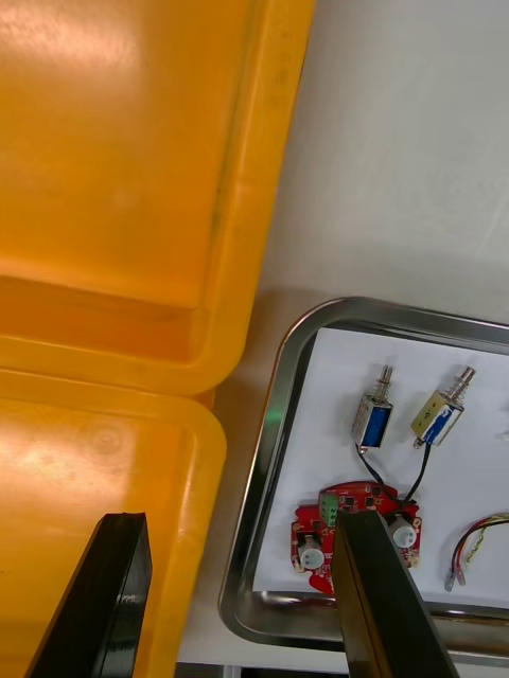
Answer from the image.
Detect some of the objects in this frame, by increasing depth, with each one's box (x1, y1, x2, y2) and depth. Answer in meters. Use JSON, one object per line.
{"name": "yellow plastic bin", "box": [0, 0, 313, 394], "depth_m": 0.209}
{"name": "small metal solenoid", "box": [352, 365, 392, 453], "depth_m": 0.251}
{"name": "small metal solenoid", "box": [411, 367, 475, 448], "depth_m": 0.254}
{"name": "yellow plastic bin", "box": [0, 372, 226, 678], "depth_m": 0.265}
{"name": "red circuit board", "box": [292, 481, 422, 596], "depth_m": 0.283}
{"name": "white paper sheet", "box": [254, 328, 509, 607], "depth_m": 0.287}
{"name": "thin colored wire", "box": [451, 518, 509, 572], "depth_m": 0.299}
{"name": "thin colored wire", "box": [455, 514, 509, 568], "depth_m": 0.299}
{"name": "silver metal tray", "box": [220, 298, 509, 666], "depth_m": 0.316}

